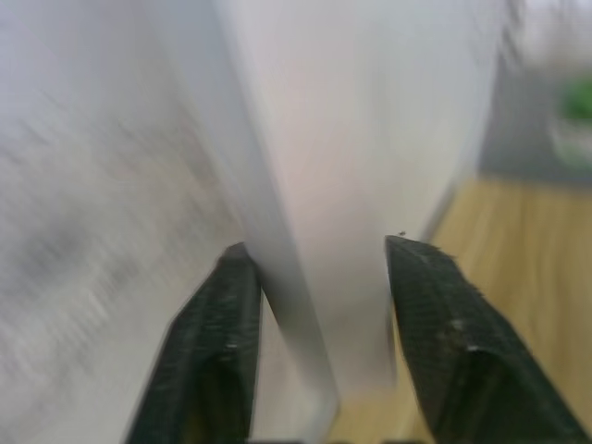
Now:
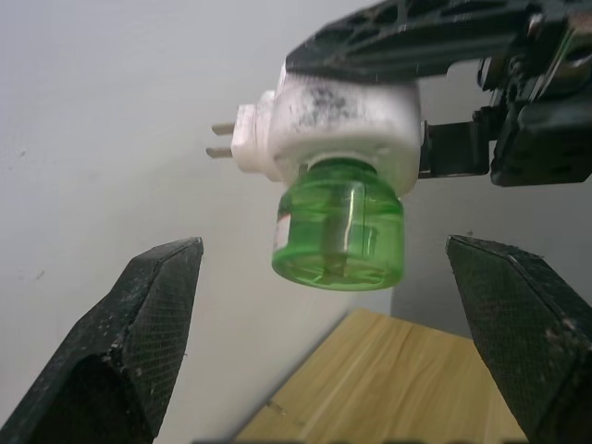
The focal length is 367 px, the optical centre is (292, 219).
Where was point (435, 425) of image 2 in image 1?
[571, 246]
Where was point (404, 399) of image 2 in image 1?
[537, 230]
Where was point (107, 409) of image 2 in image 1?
on the gripper
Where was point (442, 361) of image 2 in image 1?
[560, 199]
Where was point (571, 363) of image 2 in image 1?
on the gripper
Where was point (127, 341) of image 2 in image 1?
on the gripper
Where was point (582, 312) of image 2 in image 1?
on the gripper
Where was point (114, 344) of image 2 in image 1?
on the gripper
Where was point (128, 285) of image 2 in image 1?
on the gripper
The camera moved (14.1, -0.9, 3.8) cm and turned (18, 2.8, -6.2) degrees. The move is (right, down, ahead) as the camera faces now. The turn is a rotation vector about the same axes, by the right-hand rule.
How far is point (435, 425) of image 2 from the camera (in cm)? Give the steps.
Same point in image 1: (571, 246)
Lens distortion: too large to triangulate
Depth by eye ≈ 33.3 cm
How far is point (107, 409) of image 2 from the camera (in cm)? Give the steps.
Same point in image 1: it moves with the camera, so can't triangulate
Depth by eye ≈ 6.0 cm
